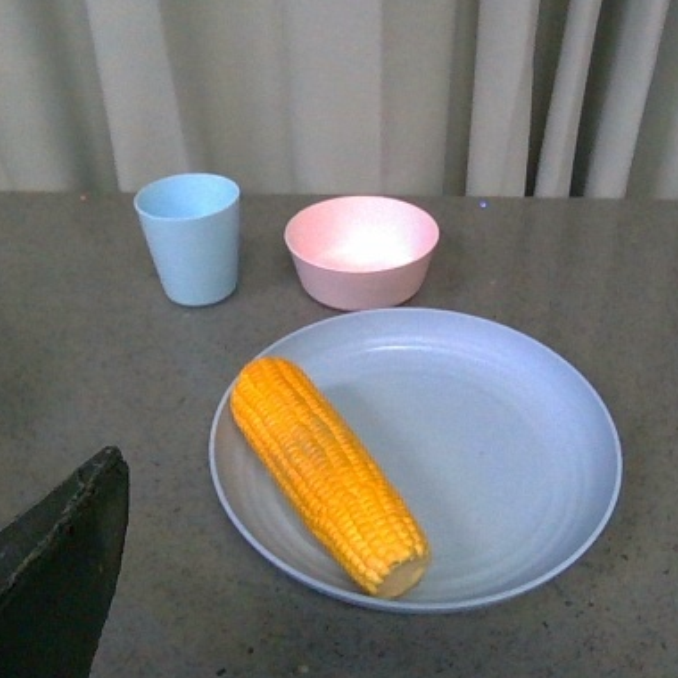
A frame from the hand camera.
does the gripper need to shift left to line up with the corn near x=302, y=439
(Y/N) Y
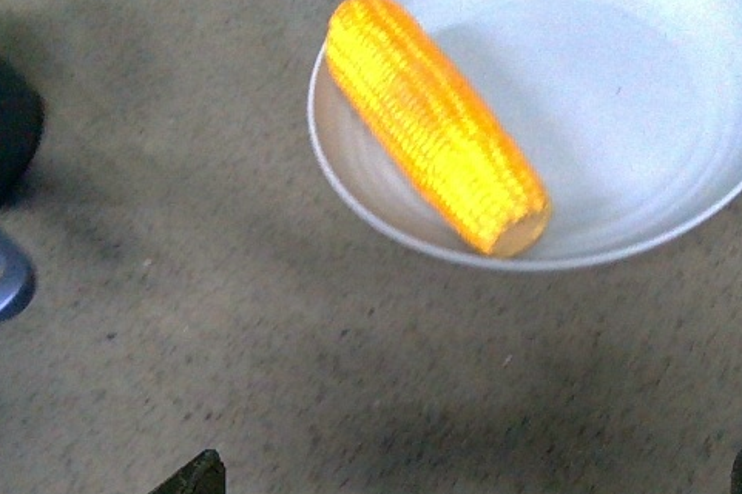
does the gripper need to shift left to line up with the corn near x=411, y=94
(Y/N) Y
